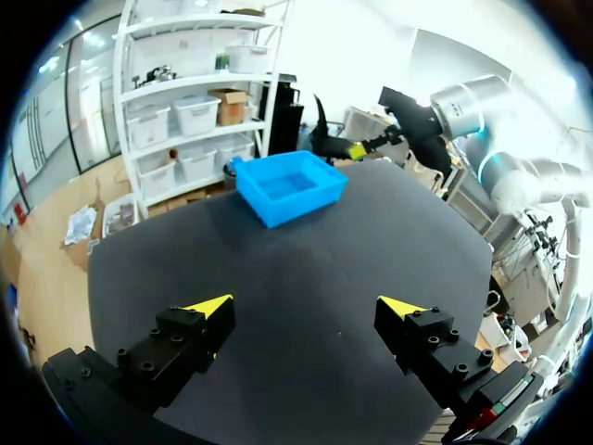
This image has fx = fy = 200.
Q: Tell me the distance from the viewpoint to point (x=260, y=83).
A: 4.7 ft.
Q: Looking at this photo, what's the depth of point (x=238, y=324)?
A: 0.8 ft.
Q: Looking at this photo, what's the depth of point (x=223, y=158)?
A: 4.5 ft.
Q: distance camera point (x=342, y=63)
A: 6.0 ft.
Q: Tell me the distance from the viewpoint to point (x=388, y=358).
A: 0.8 ft.
Q: Range to point (x=146, y=286)?
A: 0.8 ft.
